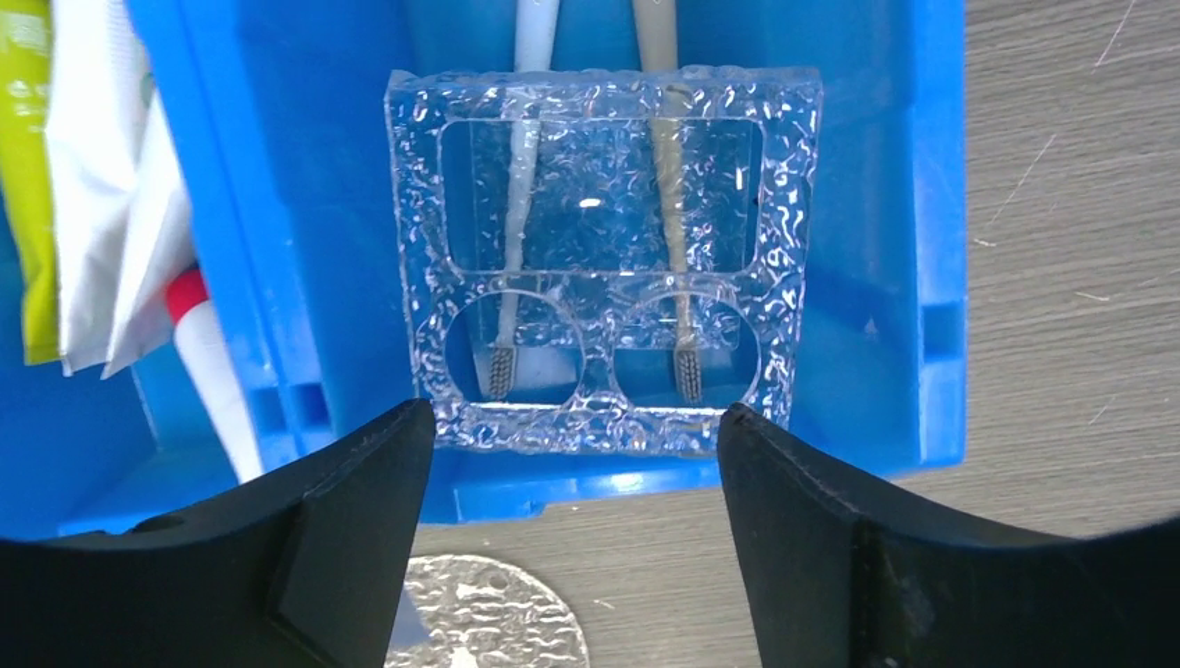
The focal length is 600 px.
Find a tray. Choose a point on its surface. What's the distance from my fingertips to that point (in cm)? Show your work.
Where the fingertips would meet: pixel (570, 415), depth ≈ 14.9 cm
Tray: pixel (603, 283), depth ≈ 15.1 cm
Ahead = object depth - fingertip depth = 15.1 - 14.9 = 0.2 cm
Right of the fingertips ≈ 0.8 cm
Down from the fingertips ≈ -3.3 cm
Straight-line distance = sqrt(ahead^2 + right^2 + down^2) = sqrt(0.2^2 + 0.8^2 + (-3.3)^2) = 3.4 cm
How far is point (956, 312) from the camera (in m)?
0.127
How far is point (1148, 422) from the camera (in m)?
0.240
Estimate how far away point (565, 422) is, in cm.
16.4
